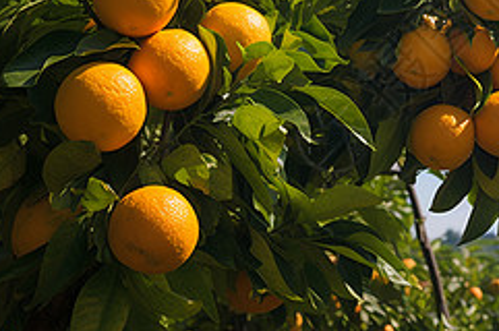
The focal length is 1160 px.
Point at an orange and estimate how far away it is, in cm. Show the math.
Pixel: (102, 106)
Endpoints: (56, 96), (145, 114)
Size in the image = sqrt((145 - 56)**2 + (114 - 96)**2) = 91 px
True size ~ 7.3 cm
Distance = focal length * true size / size in the image = 1160 * 7.3 / 91 = 93.1 cm
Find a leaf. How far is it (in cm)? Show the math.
Pixel: (340, 110)
Endpoints: (307, 85), (371, 137)
Size in the image = sqrt((371 - 307)**2 + (137 - 85)**2) = 82 px
True size ~ 7.2 cm
Distance = focal length * true size / size in the image = 1160 * 7.2 / 82 = 101.9 cm
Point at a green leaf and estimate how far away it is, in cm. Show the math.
Pixel: (69, 164)
Endpoints: (44, 181), (96, 147)
Size in the image = sqrt((96 - 44)**2 + (181 - 147)**2) = 62 px
True size ~ 5.1 cm
Distance = focal length * true size / size in the image = 1160 * 5.1 / 62 = 95.4 cm
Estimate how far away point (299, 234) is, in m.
1.125
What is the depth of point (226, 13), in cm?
100.1
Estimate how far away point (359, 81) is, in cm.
121.6
